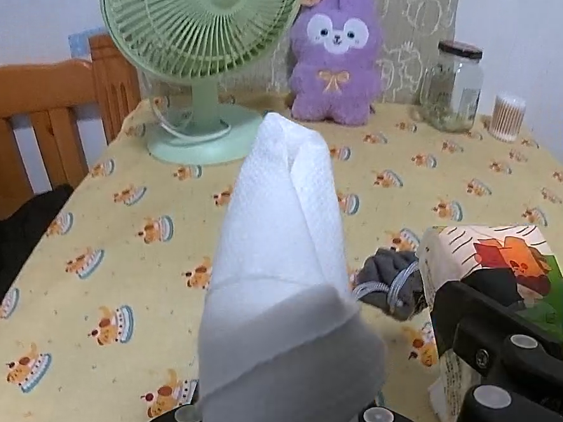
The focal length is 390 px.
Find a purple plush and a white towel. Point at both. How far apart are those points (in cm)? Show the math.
Purple plush: pixel (335, 37), depth ≈ 50.9 cm
White towel: pixel (290, 358), depth ≈ 5.8 cm
Offset across the image ≈ 32.1 cm
Depth offset = 50.9 − 5.8 = 45.1 cm
Total distance = √(offset across the image² + depth offset²) = √(32.1² + 45.1²) = 55.4 cm
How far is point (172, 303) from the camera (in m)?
0.292
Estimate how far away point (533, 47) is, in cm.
56.4
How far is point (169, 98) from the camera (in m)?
0.636
